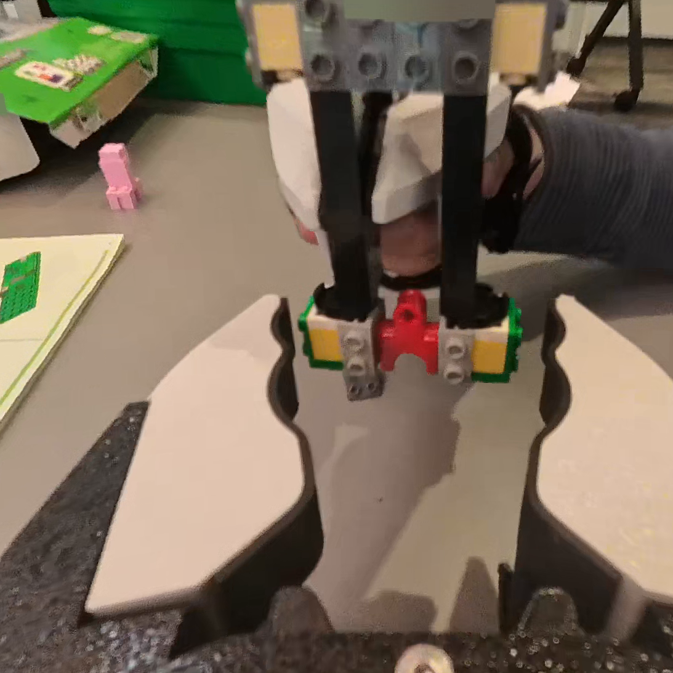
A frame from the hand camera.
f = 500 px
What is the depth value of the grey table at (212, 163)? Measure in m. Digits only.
0.442
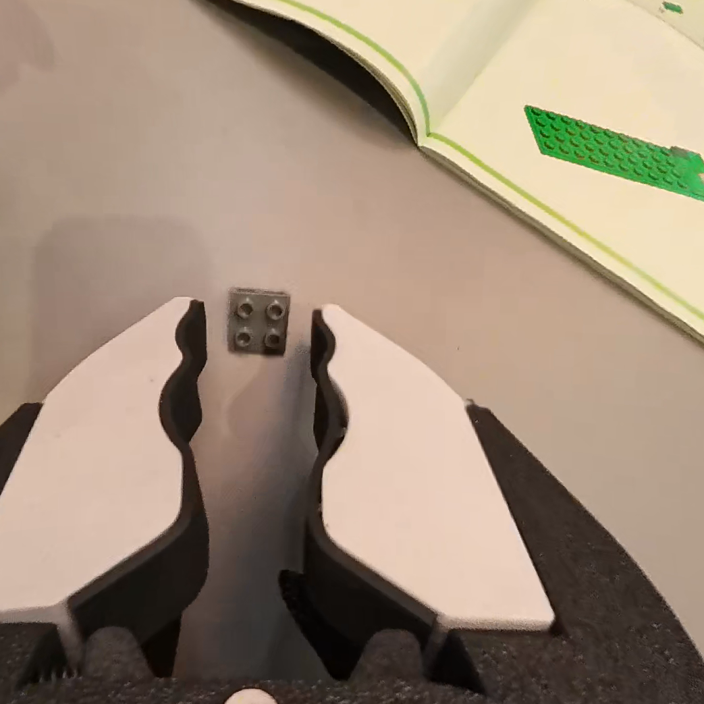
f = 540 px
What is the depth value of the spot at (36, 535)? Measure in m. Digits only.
0.064
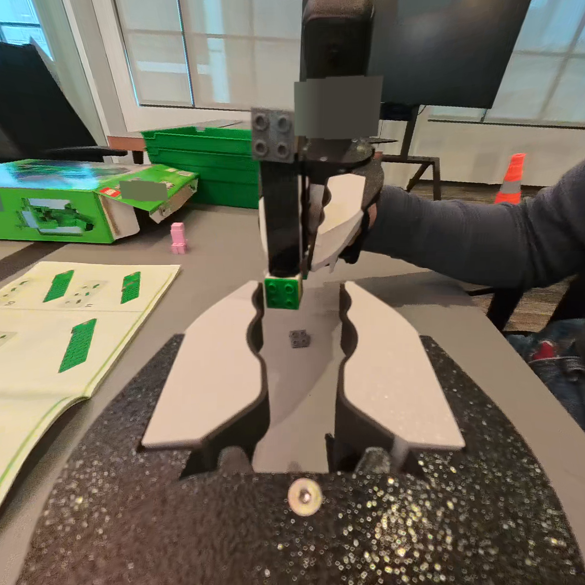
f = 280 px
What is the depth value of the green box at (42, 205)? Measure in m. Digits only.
0.398
